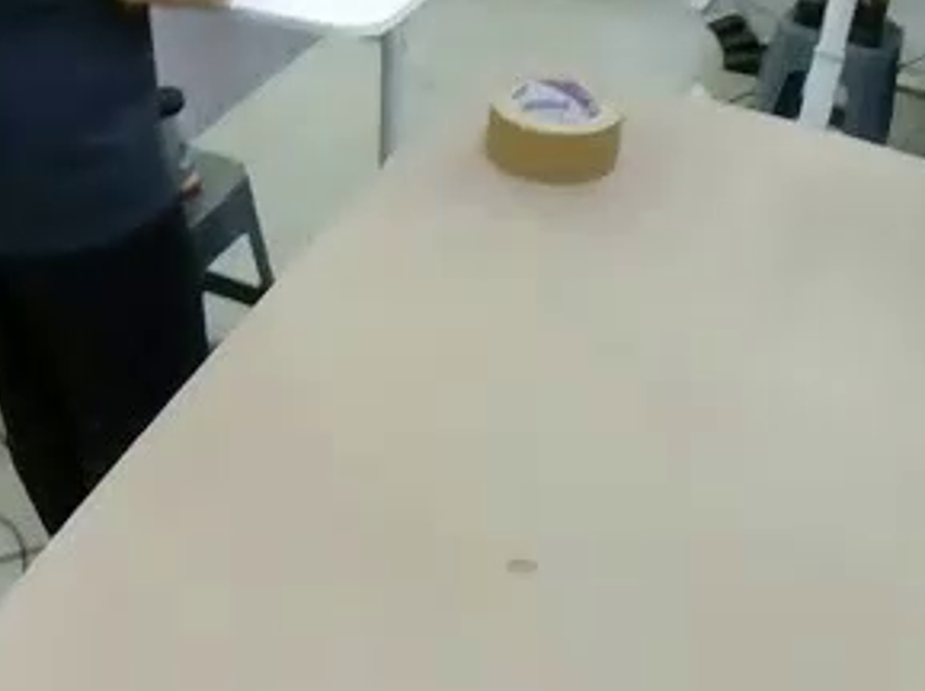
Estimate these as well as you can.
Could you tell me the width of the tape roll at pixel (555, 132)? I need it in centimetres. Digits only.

10.4

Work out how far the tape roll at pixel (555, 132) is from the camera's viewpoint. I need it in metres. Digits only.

0.880

